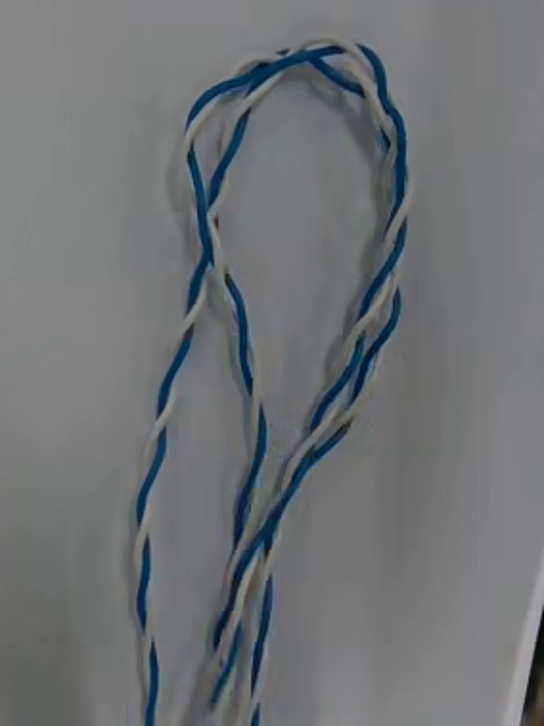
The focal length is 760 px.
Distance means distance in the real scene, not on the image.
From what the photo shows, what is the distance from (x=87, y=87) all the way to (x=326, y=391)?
4.9 cm

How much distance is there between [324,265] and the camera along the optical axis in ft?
0.338

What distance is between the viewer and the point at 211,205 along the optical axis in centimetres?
9.9

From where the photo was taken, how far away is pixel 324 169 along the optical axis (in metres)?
0.102

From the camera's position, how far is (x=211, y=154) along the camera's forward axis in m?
0.099

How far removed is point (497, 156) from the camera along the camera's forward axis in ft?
0.347

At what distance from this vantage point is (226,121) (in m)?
0.099

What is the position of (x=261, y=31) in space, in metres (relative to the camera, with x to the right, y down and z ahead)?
(-0.002, -0.040, 0.098)

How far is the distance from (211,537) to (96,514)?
0.016 m

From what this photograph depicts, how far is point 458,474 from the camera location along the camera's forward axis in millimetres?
110

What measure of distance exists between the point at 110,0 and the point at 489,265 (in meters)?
0.059

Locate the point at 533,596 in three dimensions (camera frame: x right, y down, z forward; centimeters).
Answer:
(3.9, 3.5, 11.4)

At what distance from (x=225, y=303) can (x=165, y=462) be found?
23 millimetres

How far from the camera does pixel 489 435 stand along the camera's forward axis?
0.110 meters

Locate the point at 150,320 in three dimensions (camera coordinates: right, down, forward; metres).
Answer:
(-0.016, -0.005, 0.099)

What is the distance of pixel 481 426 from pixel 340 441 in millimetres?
21

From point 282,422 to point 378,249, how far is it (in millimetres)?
26

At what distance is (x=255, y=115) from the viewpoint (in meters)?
0.099
